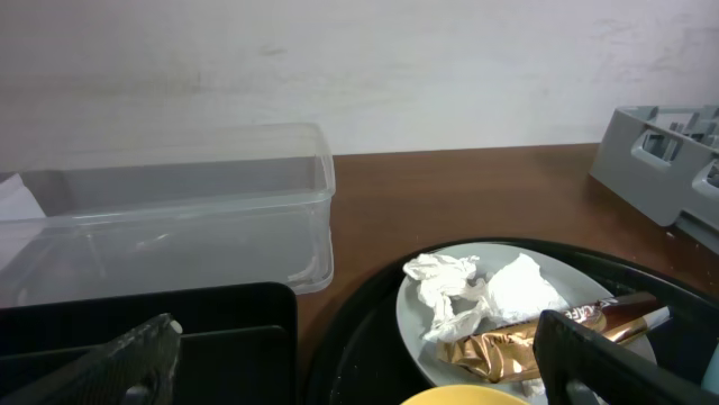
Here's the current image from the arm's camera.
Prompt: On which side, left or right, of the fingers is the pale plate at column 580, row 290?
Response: Right.

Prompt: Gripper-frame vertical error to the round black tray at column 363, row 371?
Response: 16 cm down.

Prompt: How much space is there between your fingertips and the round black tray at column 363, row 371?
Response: About 20 cm.

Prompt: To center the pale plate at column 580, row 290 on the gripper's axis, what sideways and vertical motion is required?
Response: 20 cm right and 14 cm down.

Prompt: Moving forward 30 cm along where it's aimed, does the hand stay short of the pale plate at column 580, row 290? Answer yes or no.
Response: No.

